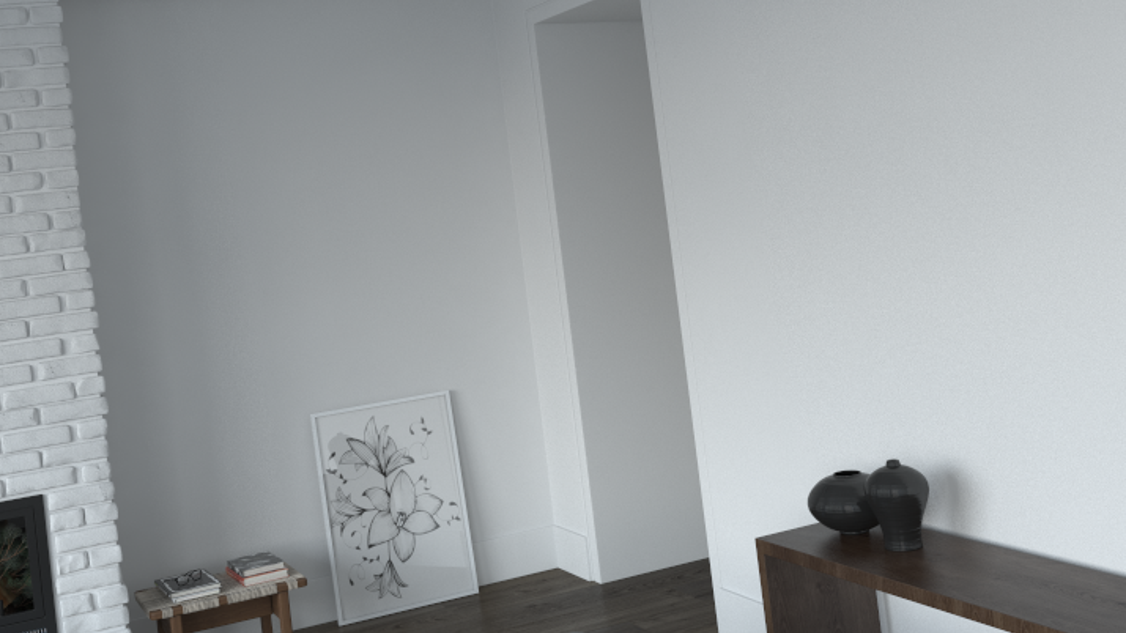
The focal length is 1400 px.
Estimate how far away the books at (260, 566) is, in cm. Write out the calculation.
Edges: (229, 574), (283, 561)
Real size: about 22.0 cm
Size in the image = sqrt((283 - 229)^2 + (574 - 561)^2) = 56 px
Depth = focal length * real size / size in the image = 1400 * 22.0 / 56 = 550.0 cm
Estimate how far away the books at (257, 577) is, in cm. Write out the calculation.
Edges: (227, 576), (288, 574)
Real size: about 23.9 cm
Size in the image = sqrt((288 - 227)^2 + (576 - 574)^2) = 61 px
Depth = focal length * real size / size in the image = 1400 * 23.9 / 61 = 548.5 cm
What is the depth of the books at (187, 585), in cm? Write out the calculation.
Edges: (161, 592), (217, 579)
Real size: about 22.4 cm
Size in the image = sqrt((217 - 161)^2 + (592 - 579)^2) = 57 px
Depth = focal length * real size / size in the image = 1400 * 22.4 / 57 = 550.2 cm
